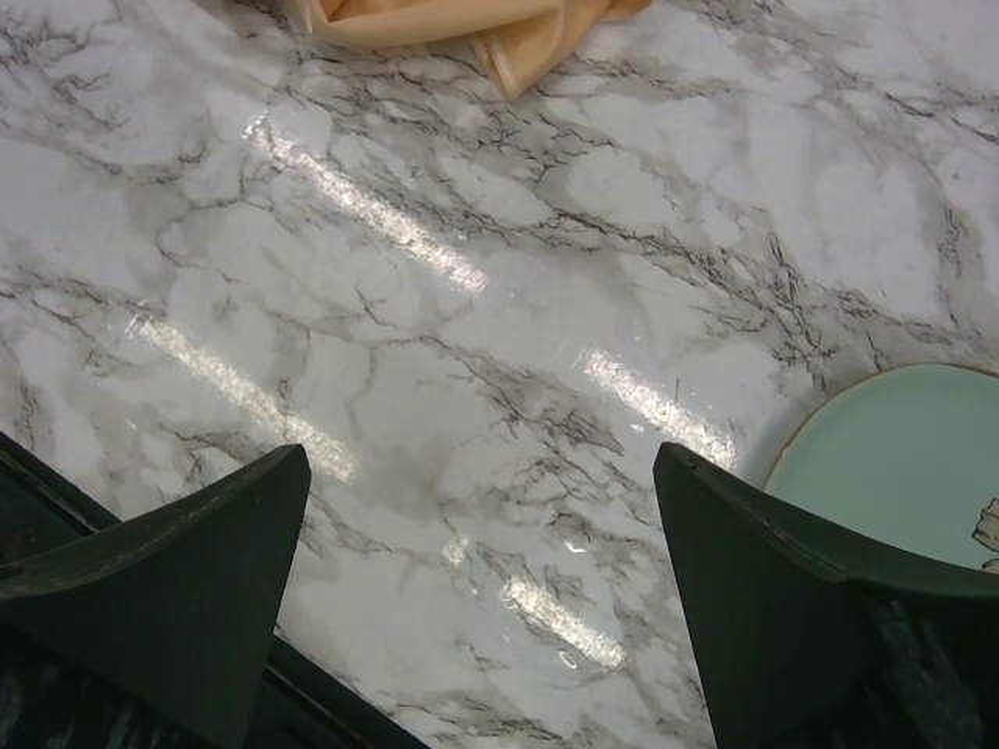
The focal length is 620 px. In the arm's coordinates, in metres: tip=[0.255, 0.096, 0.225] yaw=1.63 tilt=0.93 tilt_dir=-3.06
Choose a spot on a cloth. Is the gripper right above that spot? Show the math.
Cloth: pixel (522, 38)
Spot straight below the gripper: (506, 432)
Offset right in the picture: about 0.013 m
Offset up in the picture: about 0.223 m
Picture right, in the arm's axes = (cos(yaw), sin(yaw)) = (cos(1.63), sin(1.63)) = (-0.059, 0.998)
Picture up, in the arm's axes = (-sin(yaw), cos(yaw)) = (-0.998, -0.059)
Move = offset right * picture right + offset up * picture up = 0.013 * (-0.059, 0.998) + 0.223 * (-0.998, -0.059) = (-0.223, 0.000) m
New position = tip + move = (0.255, 0.096) + (-0.223, 0.000) = (0.032, 0.096) m
Length of the move = sqrt((-0.223)^2 + 0.000^2) = 0.223 m
Lined up (within 0.02 m)? 0.223 >= 0.02, so no
